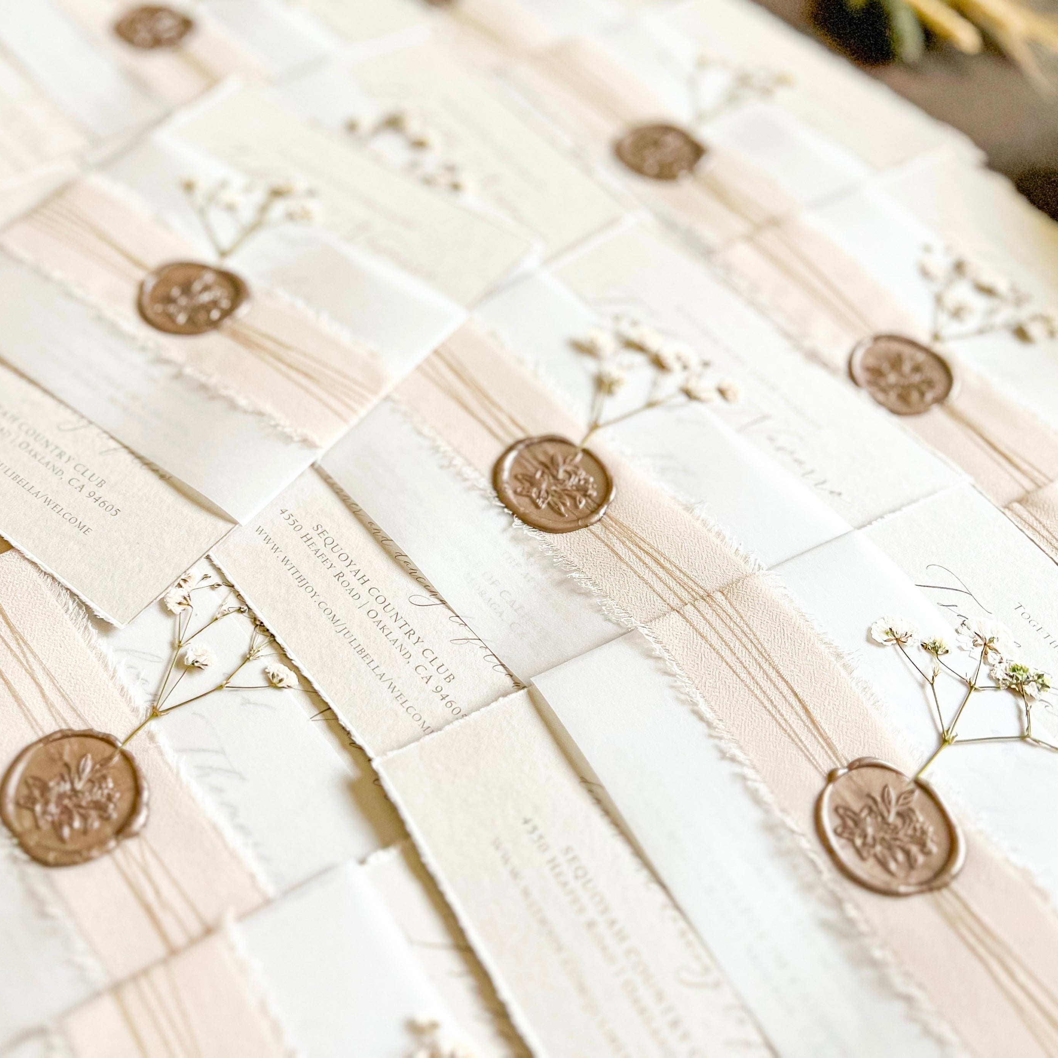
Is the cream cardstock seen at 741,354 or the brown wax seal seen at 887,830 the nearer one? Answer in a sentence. The closer one is the brown wax seal.
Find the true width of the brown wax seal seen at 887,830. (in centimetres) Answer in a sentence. My estimate is 3.0 cm.
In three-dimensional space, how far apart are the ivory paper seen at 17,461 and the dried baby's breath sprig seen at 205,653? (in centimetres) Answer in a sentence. It comes to 6.2 cm.
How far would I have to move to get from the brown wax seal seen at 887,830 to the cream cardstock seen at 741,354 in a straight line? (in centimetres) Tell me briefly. Close to 11.9 cm.
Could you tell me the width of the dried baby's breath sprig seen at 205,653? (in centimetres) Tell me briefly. About 3.2 cm across.
